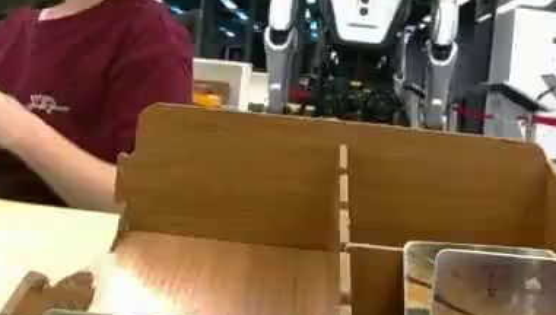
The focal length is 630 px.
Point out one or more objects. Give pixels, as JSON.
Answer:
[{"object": "wooden box", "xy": [264, 180]}]

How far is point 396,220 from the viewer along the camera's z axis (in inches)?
10.94

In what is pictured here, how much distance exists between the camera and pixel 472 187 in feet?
0.887

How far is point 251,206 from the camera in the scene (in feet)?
0.947

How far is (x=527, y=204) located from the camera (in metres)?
0.268
